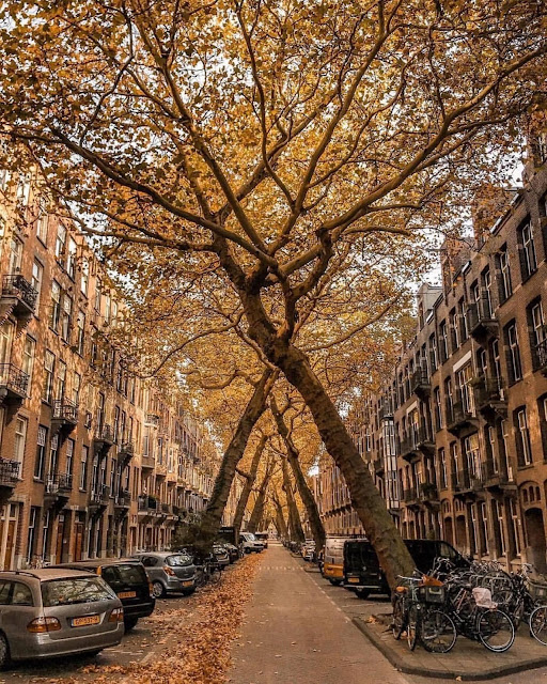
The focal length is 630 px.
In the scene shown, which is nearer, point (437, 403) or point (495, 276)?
point (495, 276)

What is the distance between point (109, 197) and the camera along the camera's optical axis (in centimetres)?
1345

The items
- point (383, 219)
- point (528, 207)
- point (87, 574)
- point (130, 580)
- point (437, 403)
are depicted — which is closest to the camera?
point (87, 574)

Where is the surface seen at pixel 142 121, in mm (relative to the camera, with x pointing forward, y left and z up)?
(13234, 2761, 4654)

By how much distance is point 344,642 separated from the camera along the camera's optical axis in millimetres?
12047

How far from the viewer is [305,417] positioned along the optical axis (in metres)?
45.1

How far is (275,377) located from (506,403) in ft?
30.3

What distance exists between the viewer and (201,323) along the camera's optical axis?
84.8 ft

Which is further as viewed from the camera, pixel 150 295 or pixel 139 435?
pixel 139 435

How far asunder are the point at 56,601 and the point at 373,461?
155 ft

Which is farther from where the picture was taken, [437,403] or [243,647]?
[437,403]

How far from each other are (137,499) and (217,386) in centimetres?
2400

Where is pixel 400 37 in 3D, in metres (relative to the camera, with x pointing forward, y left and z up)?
(12.41, -2.50, 6.01)

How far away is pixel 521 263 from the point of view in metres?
22.8

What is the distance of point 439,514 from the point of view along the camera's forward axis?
34.8 m

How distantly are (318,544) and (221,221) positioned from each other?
86.8 ft

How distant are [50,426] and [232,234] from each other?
18460mm

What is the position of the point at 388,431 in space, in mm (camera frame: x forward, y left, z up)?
(48406, -8862, -6883)

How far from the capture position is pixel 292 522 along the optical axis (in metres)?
64.0

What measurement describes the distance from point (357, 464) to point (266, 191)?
33.4 ft

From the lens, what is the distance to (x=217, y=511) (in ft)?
84.1

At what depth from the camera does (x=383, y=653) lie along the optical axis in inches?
429

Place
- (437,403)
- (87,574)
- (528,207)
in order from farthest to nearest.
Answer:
(437,403), (528,207), (87,574)
